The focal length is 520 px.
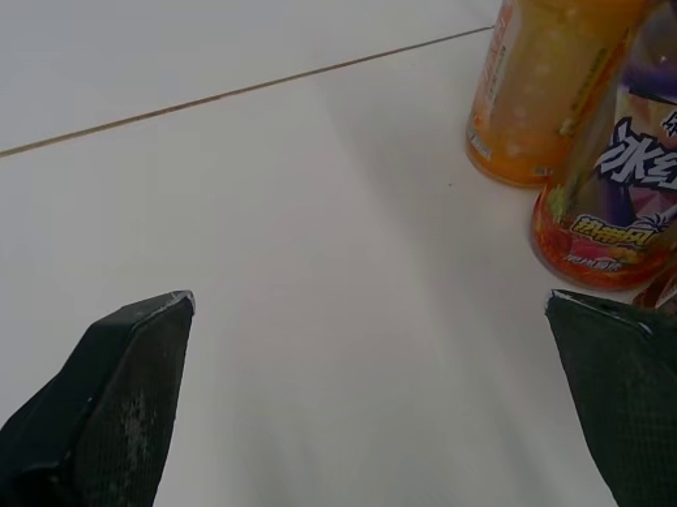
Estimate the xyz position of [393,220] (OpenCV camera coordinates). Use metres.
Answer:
(0.027, -0.016, 0.255)

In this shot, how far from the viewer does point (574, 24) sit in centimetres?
19.0

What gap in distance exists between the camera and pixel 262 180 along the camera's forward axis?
26.7cm

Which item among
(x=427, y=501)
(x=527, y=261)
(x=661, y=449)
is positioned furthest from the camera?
(x=527, y=261)

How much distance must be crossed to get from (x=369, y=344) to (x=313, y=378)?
0.028 meters

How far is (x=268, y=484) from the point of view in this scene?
7.22 inches

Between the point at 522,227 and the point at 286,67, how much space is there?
6.75 inches

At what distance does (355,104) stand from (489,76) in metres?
0.085

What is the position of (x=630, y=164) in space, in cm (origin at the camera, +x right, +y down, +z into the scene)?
(10.0, -3.0, 17.5)

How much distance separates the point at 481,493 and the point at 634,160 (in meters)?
0.127

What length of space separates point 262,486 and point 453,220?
0.150 meters

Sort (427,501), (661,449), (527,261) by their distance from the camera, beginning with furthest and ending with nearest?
(527,261) → (427,501) → (661,449)

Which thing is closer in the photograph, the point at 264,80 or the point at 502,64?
the point at 502,64

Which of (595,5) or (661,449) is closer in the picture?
(661,449)

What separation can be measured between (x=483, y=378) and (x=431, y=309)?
3.7 cm

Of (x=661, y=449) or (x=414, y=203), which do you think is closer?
(x=661, y=449)

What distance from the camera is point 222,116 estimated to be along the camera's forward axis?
292 millimetres

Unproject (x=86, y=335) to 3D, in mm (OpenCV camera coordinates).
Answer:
(-37, 12, 74)

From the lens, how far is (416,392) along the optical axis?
0.203m

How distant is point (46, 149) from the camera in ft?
0.912

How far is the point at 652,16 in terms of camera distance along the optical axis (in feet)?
0.521

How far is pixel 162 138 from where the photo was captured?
11.10 inches

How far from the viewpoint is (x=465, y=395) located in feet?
0.664
